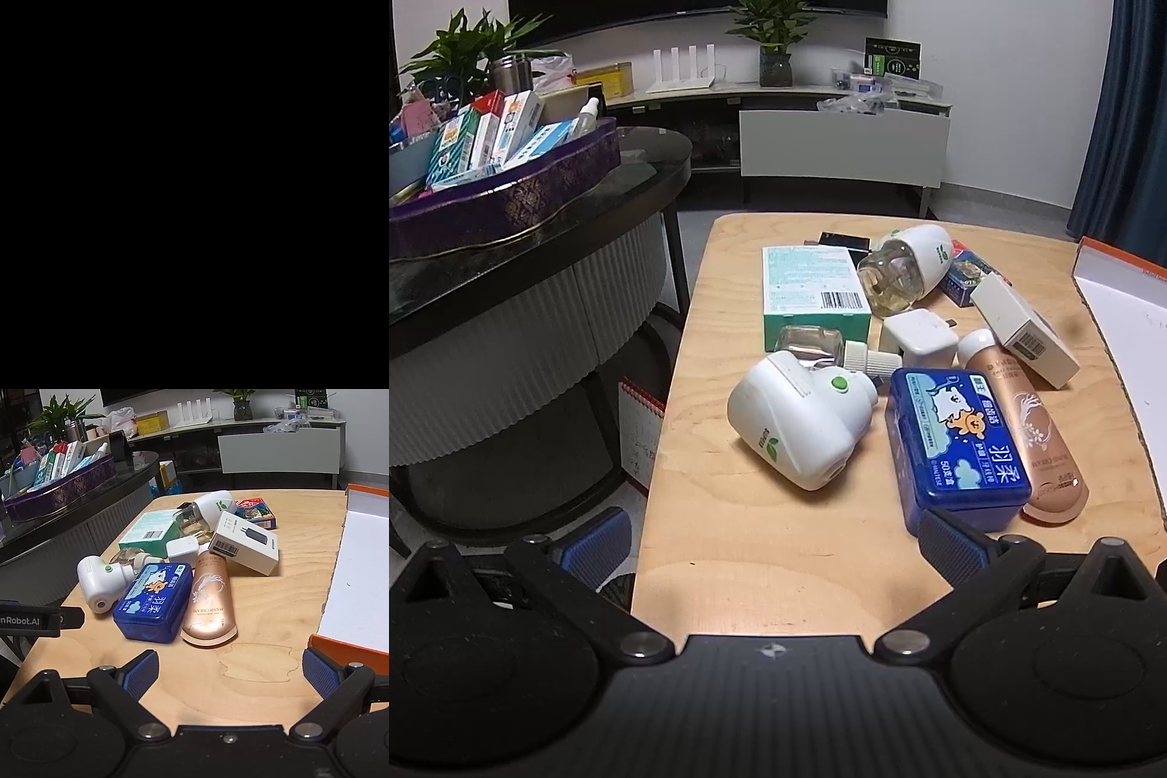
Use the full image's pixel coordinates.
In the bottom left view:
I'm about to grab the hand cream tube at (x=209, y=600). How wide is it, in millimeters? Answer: I'd put it at 44 mm.
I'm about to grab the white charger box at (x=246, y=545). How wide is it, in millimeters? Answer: I'd put it at 76 mm.
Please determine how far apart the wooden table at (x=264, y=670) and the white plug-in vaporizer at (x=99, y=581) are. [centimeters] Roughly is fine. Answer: Close to 19 cm.
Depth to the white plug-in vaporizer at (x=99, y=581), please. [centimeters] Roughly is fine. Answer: It's roughly 26 cm from the lens.
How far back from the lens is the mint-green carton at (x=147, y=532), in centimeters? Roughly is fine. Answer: Somewhere near 36 cm.
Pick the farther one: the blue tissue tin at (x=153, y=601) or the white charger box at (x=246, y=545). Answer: The white charger box, it's more distant.
